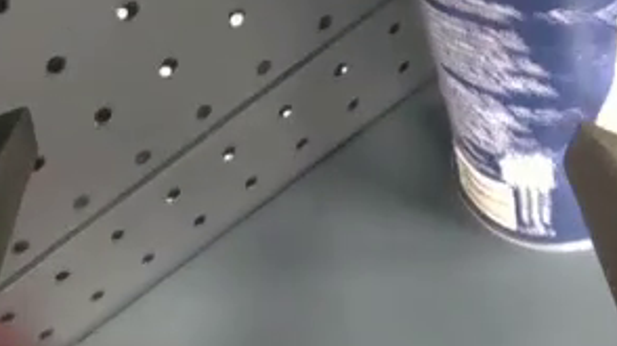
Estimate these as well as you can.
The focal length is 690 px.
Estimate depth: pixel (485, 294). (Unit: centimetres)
23.9 centimetres

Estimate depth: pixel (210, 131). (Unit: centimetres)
23.1 centimetres

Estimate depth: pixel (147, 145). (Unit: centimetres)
21.8 centimetres

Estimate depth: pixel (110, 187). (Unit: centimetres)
22.1 centimetres

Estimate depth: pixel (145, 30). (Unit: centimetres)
18.9 centimetres

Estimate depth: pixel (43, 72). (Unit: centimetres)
18.0 centimetres

